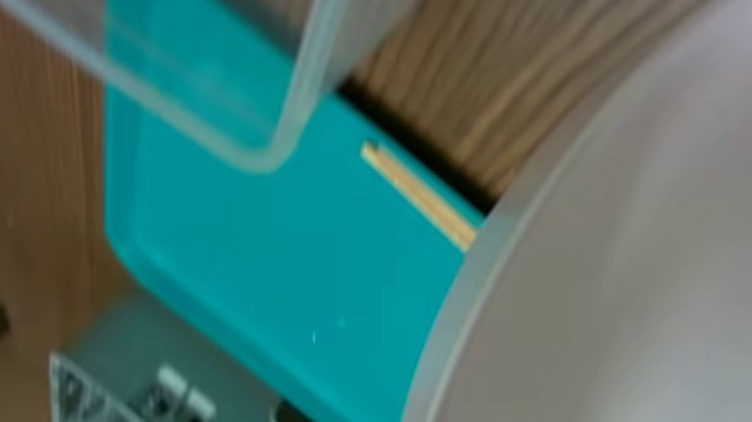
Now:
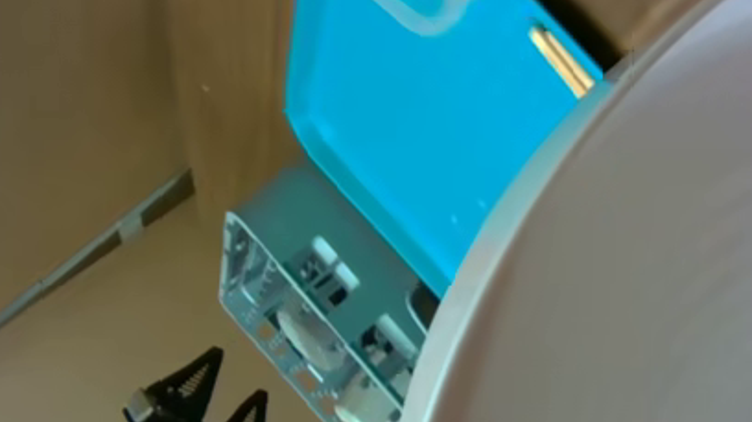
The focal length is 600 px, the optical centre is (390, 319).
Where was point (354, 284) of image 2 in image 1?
[210, 412]
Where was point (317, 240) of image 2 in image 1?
[163, 369]
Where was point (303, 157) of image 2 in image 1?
[134, 284]
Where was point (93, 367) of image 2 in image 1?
out of view
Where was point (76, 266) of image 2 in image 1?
out of view
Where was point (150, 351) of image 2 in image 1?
out of view
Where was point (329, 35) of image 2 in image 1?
[147, 162]
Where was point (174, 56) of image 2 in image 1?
out of view
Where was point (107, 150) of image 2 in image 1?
out of view
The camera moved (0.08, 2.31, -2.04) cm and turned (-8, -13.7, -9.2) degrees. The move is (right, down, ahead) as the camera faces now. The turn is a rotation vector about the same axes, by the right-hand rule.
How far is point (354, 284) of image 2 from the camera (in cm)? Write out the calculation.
In image 1: (210, 412)
Lens distortion: small
Corrected for the turn = (210, 412) rotated by (8, 13.7, 9.2) degrees = (354, 308)
Shift in y = 308 - 284 = 24 px
Pixels from centre = 308 - 319 = -11 px
Depth = (focal length * move down - pixels from centre * move ahead) / shift = (600 * 2.31 - (-11) * (-2.04)) / 24 = (1386 - 22.44) / 24 = 1363.56 / 24 = 56.8 cm
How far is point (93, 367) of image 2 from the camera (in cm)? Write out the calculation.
In image 1: out of view, so can't triangulate
Depth by eye: about 104.4 cm
